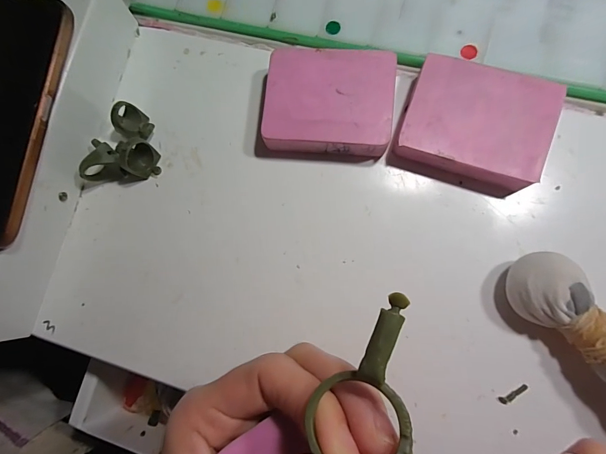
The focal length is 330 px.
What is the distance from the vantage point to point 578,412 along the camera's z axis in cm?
20.2

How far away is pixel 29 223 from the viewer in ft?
0.689

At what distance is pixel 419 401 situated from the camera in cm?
20.8

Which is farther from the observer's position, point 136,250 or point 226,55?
point 226,55

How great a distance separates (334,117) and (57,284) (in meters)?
0.237

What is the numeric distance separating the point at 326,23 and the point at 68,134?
20.1cm

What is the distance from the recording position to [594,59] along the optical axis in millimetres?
233

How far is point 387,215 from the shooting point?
9.12 inches

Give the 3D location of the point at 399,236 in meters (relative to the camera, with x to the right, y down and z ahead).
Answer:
(0.065, 0.007, 0.229)

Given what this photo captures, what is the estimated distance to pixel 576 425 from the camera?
200 mm

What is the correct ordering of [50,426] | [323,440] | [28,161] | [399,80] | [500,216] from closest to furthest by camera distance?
[323,440] → [28,161] → [500,216] → [399,80] → [50,426]

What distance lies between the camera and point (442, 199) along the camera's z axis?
231 millimetres

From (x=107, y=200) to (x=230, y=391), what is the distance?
0.196 m

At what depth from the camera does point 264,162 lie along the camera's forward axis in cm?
24.3

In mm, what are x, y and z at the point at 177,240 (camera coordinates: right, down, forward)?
(-92, 10, 238)

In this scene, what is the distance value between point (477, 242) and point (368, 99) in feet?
0.388

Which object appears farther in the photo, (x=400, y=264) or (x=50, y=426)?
(x=50, y=426)

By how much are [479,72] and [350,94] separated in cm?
8.4

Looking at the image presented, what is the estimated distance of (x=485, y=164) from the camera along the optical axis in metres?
0.214

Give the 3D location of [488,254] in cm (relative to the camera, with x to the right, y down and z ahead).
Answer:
(12.1, 1.8, 22.2)

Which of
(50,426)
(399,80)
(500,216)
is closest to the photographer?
(500,216)
